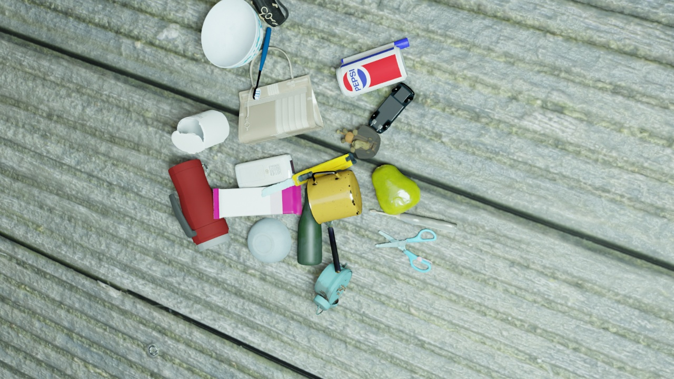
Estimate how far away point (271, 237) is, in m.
1.08
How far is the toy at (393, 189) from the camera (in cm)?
100.5
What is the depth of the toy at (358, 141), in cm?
101.1
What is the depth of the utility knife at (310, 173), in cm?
105.6
